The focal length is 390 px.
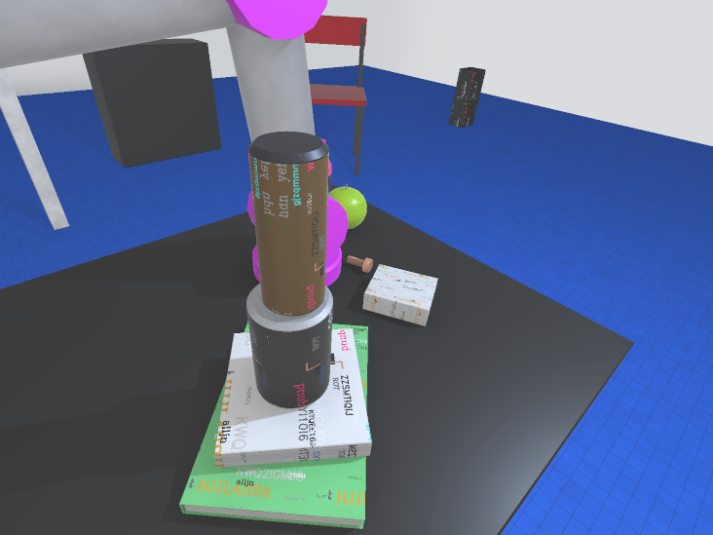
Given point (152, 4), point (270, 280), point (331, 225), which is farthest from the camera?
point (331, 225)

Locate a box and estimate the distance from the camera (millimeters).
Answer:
[400,294], 539 millimeters

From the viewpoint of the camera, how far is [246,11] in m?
0.346

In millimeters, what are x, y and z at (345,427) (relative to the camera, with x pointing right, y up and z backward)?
(-11, -147, -360)

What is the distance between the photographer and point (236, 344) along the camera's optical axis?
0.431 m

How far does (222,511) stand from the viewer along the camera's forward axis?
0.327 metres

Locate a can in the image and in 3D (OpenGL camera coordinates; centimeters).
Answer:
[290, 352], at (-5.4, -7.0, -32.2)

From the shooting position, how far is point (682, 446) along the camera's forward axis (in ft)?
3.702

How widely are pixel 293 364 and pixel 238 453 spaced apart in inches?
3.58

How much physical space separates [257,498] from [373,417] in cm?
13.9

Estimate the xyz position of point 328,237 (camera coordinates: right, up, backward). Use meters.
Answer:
(-0.039, 0.042, -0.548)

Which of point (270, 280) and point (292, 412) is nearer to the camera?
point (270, 280)

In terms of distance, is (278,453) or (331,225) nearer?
(278,453)

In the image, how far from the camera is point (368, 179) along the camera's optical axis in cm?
251.1

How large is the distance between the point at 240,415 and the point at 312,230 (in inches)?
7.94

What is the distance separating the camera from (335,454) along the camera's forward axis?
1.164 ft

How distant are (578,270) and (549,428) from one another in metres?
1.623

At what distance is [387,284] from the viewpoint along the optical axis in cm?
55.6

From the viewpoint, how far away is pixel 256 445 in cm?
33.9
